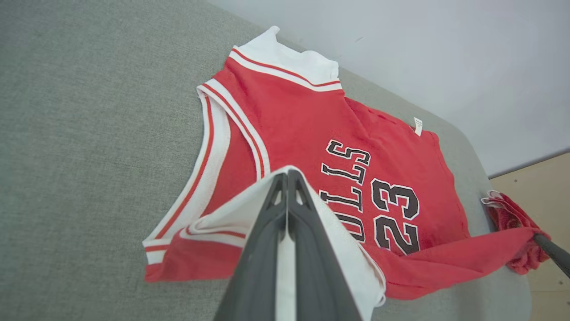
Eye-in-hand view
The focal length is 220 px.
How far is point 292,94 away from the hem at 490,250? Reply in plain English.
Around 27.9 centimeters, point to point.
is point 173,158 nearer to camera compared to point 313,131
Yep
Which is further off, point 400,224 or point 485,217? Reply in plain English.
My answer is point 485,217.
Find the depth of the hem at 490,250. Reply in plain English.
22.5 centimeters or so.
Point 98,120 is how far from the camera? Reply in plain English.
Close to 15.8 centimeters.
